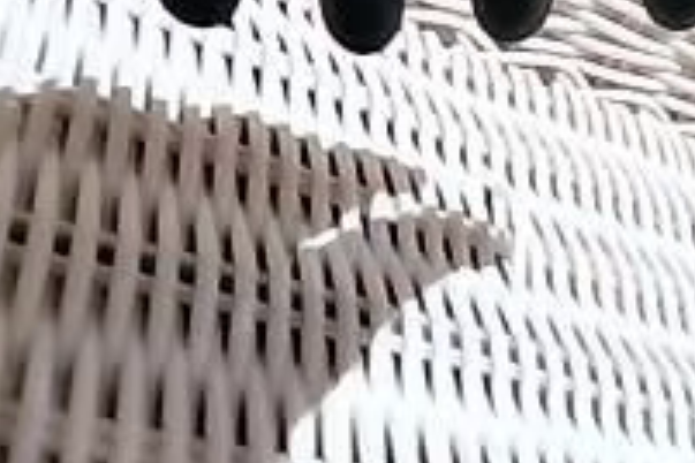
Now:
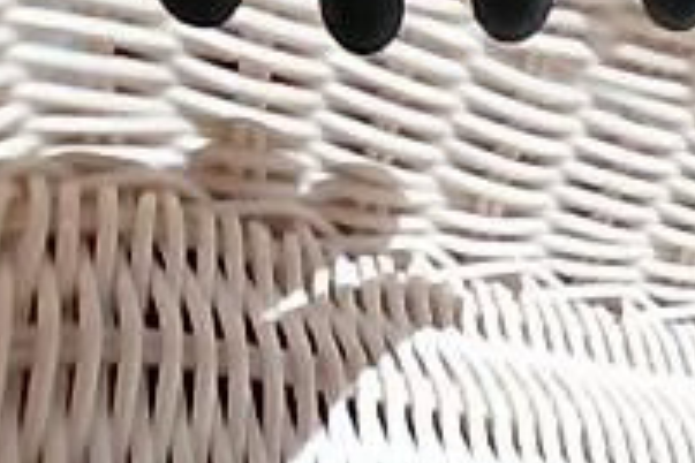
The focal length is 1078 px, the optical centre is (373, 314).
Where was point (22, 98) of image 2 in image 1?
out of view
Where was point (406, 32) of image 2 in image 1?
out of view
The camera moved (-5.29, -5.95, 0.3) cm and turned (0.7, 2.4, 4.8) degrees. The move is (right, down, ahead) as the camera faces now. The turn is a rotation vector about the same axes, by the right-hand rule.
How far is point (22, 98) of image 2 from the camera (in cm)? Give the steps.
In image 1: out of view, so can't triangulate
Depth by eye ≈ 16.8 cm
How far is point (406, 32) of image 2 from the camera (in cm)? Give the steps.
In image 1: out of view, so can't triangulate
Depth by eye ≈ 18.4 cm
